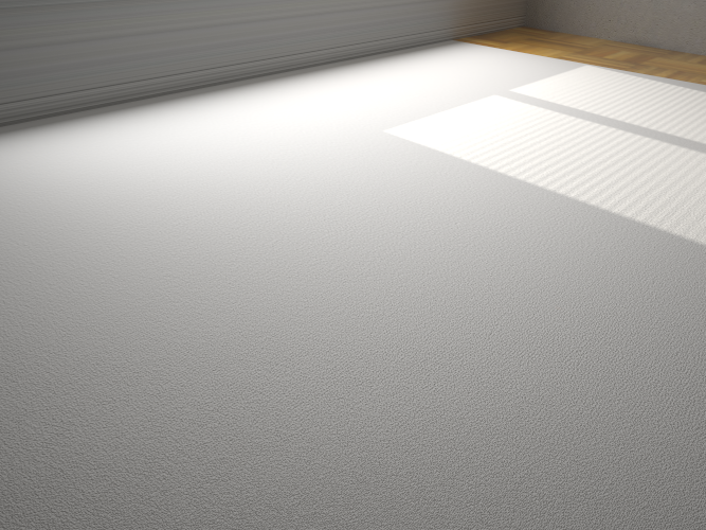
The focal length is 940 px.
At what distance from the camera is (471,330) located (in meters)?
2.43

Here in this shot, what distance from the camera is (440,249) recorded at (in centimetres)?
293

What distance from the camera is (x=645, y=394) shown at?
220cm

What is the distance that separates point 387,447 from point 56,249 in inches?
49.5

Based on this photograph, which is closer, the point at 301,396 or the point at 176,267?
the point at 301,396

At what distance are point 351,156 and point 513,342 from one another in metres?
1.61

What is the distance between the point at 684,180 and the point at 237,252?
2070 millimetres

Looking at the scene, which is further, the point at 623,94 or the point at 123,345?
the point at 623,94

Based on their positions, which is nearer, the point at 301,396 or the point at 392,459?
the point at 392,459

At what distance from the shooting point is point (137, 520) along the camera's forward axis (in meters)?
1.67

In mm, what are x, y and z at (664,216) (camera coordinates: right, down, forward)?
(1137, -175, 3413)

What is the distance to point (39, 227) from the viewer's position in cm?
283

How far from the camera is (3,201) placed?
9.85 ft

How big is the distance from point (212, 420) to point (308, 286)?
2.31ft

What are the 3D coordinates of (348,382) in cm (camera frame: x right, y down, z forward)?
(-1, 26, 214)

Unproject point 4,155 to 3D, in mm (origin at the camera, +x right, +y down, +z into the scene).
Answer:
(-1284, -403, 3445)

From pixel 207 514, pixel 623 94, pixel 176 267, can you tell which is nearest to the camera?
pixel 207 514

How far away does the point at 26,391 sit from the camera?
2003 millimetres

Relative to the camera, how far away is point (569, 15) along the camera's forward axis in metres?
7.79

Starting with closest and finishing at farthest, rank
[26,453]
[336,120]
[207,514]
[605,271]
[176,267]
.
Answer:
1. [207,514]
2. [26,453]
3. [176,267]
4. [605,271]
5. [336,120]

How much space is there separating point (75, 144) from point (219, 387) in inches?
74.7

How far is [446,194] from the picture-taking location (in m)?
3.45

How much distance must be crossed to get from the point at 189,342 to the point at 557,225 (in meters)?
1.50
